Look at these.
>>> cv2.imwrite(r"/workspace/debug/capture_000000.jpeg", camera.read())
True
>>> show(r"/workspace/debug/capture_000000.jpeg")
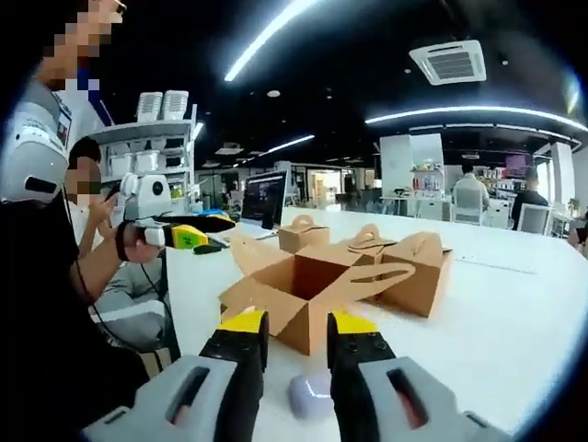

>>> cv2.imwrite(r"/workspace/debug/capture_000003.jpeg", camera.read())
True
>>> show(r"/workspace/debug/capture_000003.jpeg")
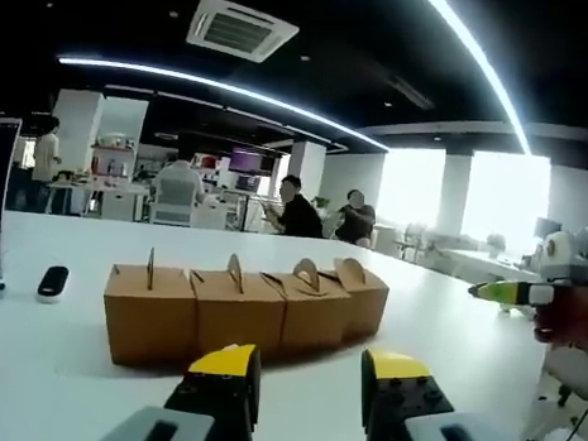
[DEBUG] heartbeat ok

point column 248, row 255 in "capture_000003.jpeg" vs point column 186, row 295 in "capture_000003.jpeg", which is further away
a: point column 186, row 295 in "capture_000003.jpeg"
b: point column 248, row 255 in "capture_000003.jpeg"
b
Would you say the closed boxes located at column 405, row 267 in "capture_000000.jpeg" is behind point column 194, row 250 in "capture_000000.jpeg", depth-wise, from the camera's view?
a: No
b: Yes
a
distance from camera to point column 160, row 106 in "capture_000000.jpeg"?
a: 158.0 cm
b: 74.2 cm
a
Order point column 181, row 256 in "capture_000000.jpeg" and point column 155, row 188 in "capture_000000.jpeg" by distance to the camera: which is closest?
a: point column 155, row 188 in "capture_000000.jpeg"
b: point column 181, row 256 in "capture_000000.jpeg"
a
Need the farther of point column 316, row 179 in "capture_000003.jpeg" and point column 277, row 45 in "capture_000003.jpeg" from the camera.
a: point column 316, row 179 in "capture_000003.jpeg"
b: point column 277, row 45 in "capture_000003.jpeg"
a
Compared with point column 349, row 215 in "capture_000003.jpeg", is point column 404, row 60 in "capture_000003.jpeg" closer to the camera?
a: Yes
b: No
a
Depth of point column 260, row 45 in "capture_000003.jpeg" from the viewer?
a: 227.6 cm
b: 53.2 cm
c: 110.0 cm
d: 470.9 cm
a
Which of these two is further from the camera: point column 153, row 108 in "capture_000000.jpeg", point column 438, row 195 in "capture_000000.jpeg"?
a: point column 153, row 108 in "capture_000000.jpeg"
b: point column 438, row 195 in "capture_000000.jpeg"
b
